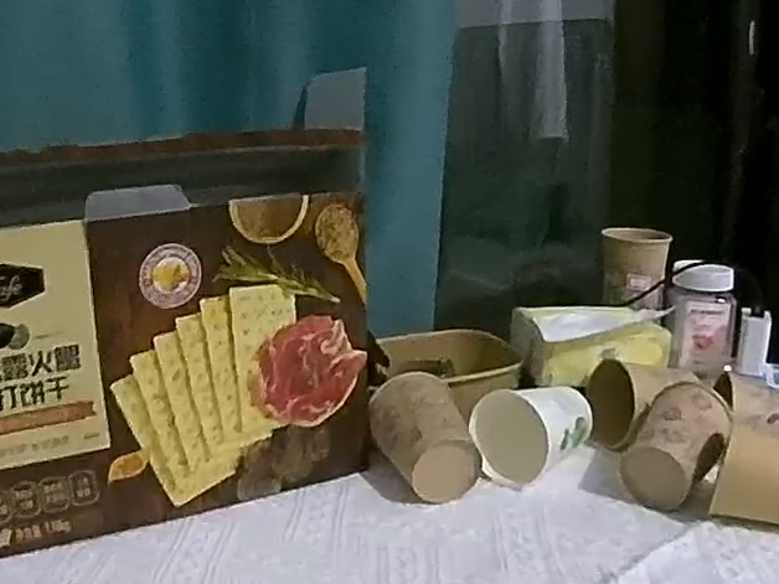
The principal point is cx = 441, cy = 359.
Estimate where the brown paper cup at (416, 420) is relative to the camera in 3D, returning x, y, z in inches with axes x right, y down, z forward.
(-0.6, 1.4, 22.3)
